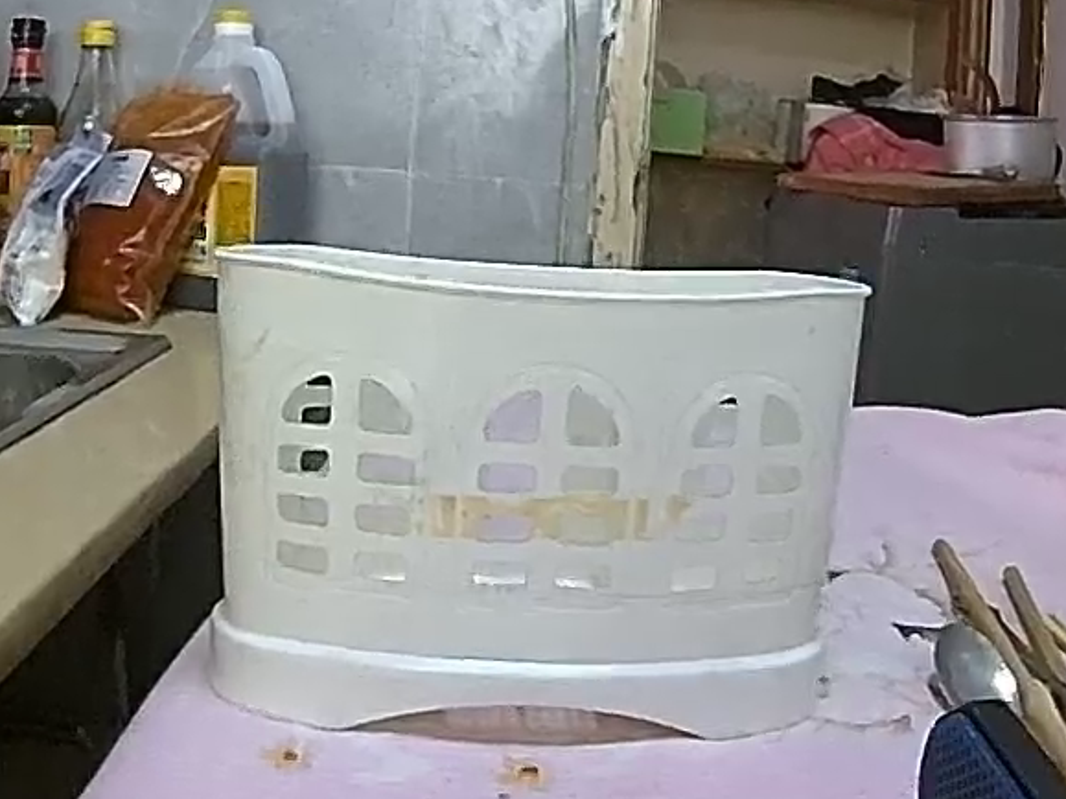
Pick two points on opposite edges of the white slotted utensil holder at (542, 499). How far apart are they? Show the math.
True size ≈ 17.6 cm
Edges: (224, 482), (834, 517)
Size in the image = √((834 − 224)² + (517 − 482)²) = 611 px
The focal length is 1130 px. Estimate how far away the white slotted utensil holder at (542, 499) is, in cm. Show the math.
Depth = focal length × true size ÷ size in the image = 1130 × 17.6 ÷ 611 = 32.5 cm
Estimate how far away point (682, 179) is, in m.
2.254
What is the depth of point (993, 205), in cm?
132.6
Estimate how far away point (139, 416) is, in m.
0.600
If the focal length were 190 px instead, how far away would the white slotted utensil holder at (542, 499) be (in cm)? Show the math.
Depth = focal length × true size ÷ size in the image = 190 × 17.6 ÷ 611 = 5.5 cm
